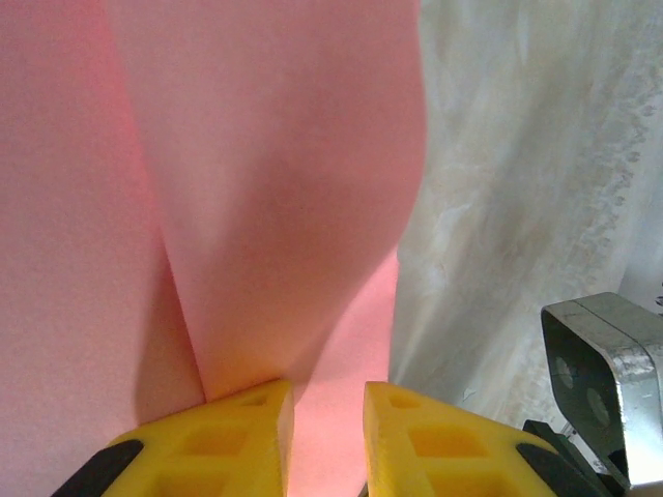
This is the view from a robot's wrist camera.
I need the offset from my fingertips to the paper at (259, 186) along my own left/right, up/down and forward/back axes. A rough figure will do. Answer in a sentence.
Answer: The hand-frame displacement from the fingertips to the paper at (259, 186) is 12 mm to the left, 51 mm up and 1 mm back.
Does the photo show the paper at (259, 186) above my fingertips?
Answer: Yes.
